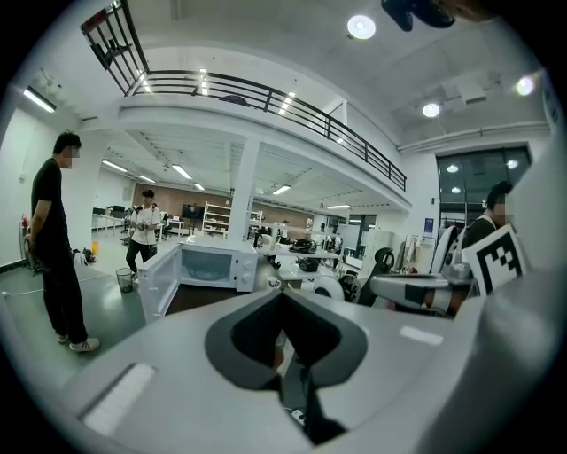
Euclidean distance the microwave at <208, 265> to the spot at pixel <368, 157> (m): 3.9
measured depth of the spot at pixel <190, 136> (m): 2.0
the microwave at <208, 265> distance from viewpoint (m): 0.7
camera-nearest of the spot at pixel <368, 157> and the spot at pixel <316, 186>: spot at pixel <368, 157>
